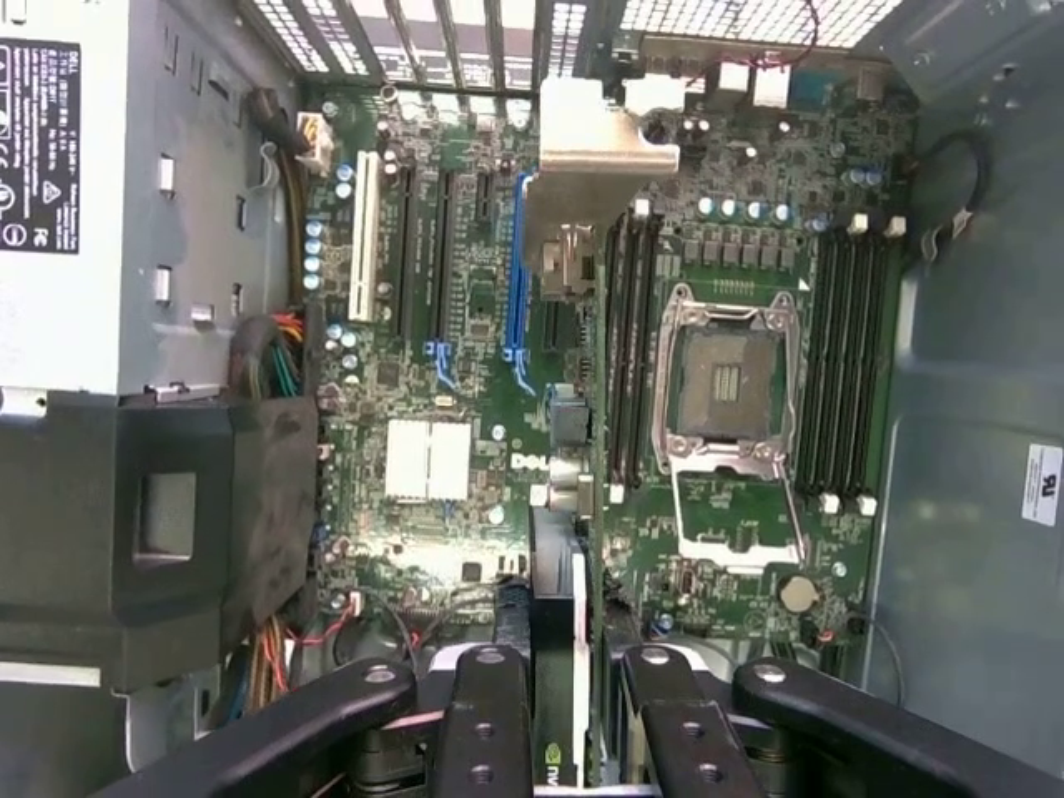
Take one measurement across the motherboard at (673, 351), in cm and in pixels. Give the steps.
Real span: about 30.5 cm
Edge pixels: (324, 334), (889, 363)
Span in pixels = sqrt((889 - 324)^2 + (363 - 334)^2) = 566 px
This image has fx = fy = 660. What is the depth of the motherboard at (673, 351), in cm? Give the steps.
Depth = focal length * real span / span in pixels = 660 * 30.5 / 566 = 35.6 cm
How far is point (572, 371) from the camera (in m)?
0.354
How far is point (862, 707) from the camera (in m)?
0.090
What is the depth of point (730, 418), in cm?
35.5
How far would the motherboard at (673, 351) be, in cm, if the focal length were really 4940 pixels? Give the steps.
Depth = focal length * real span / span in pixels = 4940 * 30.5 / 566 = 266.2 cm
